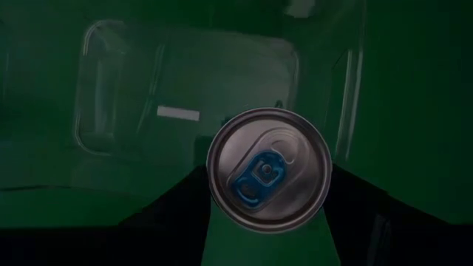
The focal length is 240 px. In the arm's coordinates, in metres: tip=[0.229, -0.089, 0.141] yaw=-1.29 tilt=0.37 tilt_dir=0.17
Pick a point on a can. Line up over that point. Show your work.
Can: pixel (270, 162)
Where the gripper would land: (260, 176)
Error right in the image: about 0.000 m
Error up in the image: about 0.008 m
Image right, in the arm's axes = (cos(yaw), sin(yaw)) = (cos(-1.29), sin(-1.29)) = (0.277, -0.961)
Image up, in the arm's axes = (-sin(yaw), cos(yaw)) = (0.961, 0.277)
Move = error right * image right + error up * image up = 0.000 * (0.277, -0.961) + 0.008 * (0.961, 0.277) = (0.008, 0.002) m
New position = tip + move = (0.229, -0.089) + (0.008, 0.002) = (0.237, -0.087) m
Distance to move = sqrt(0.008^2 + 0.002^2) = 0.008 m
Already lined up (within 0.02 m)? 0.008 < 0.02, so yes
